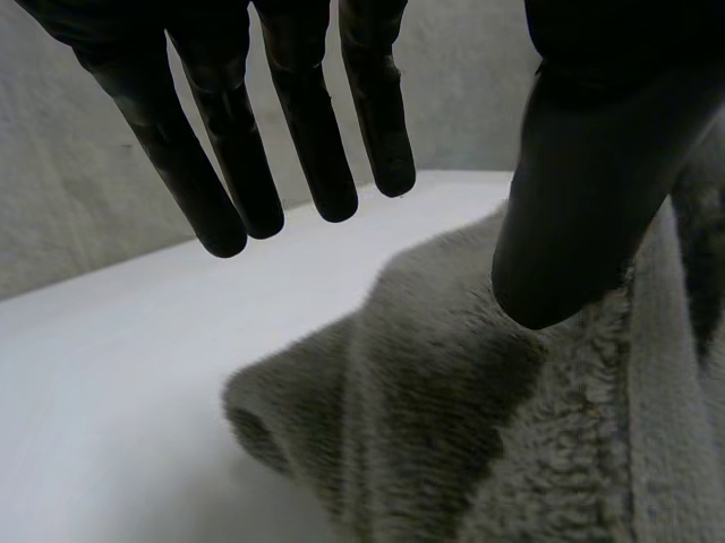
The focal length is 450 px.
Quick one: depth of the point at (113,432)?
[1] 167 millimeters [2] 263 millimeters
2
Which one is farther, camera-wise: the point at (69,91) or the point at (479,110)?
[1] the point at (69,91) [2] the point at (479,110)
2
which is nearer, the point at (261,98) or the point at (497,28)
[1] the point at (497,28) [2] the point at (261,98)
2
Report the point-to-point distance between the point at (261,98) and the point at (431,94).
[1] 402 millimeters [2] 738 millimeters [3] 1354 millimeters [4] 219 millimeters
1
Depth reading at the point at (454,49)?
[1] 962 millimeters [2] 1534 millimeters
1
